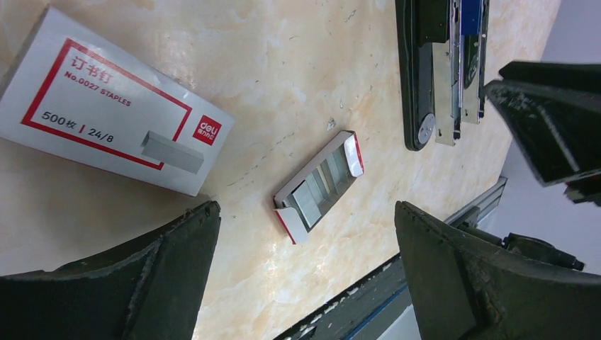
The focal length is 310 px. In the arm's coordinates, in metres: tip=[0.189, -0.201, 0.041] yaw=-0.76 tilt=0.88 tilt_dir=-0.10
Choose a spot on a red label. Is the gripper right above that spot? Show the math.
Red label: pixel (207, 129)
Spot straight below the gripper: (262, 188)
Gap right in the image ≈ -0.036 m
Gap up in the image ≈ 0.043 m
Image right, in the arm's axes = (cos(yaw), sin(yaw)) = (cos(-0.76), sin(-0.76)) = (0.725, -0.689)
Image up, in the arm's axes = (-sin(yaw), cos(yaw)) = (0.689, 0.725)
Move = gap right × image right + gap up × image up = -0.036 × (0.725, -0.689) + 0.043 × (0.689, 0.725) = (0.004, 0.056) m
New position = tip + move = (0.189, -0.201) + (0.004, 0.056) = (0.193, -0.145) m
Distance to move = √(0.004² + 0.056²) = 0.056 m
Lined up (within 0.02 m)? 0.056 ≥ 0.02, so no
